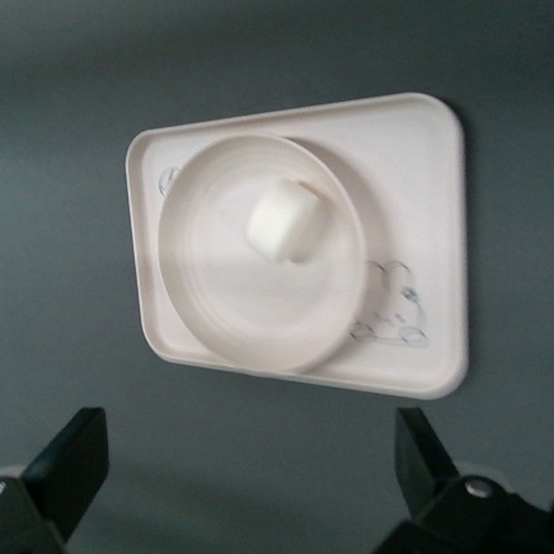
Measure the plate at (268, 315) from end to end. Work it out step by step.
True size: about 20.0 cm
Opposite edges: (262, 135), (262, 371)
Size in the image = 371 - 135 = 236 px
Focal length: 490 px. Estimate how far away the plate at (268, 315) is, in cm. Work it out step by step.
Distance = focal length * true size / size in the image = 490 * 20.0 / 236 = 41.5 cm
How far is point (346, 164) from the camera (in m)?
0.370
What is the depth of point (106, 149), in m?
0.479
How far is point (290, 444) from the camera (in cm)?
43.2
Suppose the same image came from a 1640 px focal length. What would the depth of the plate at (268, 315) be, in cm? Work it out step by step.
Distance = focal length * true size / size in the image = 1640 * 20.0 / 236 = 139.0 cm
